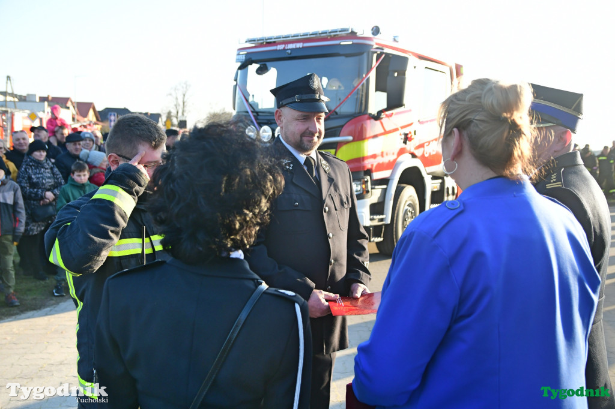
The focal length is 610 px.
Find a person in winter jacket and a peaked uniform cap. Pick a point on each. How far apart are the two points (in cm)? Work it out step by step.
Person in winter jacket: at (109, 231), depth ≈ 233.3 cm
Peaked uniform cap: at (302, 95), depth ≈ 310.8 cm
Gap across the image ≈ 98.9 cm
Depth gap = 310.8 - 233.3 = 77.5 cm
Distance = √(gap across the image² + depth gap²) = √(98.9² + 77.5²) = 125.6 cm
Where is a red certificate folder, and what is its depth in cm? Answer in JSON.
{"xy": [356, 304], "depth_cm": 269.6}
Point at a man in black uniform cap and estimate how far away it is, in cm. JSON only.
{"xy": [313, 226], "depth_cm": 293.8}
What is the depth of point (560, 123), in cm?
267.9
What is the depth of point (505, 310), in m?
1.82
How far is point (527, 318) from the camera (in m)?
1.83
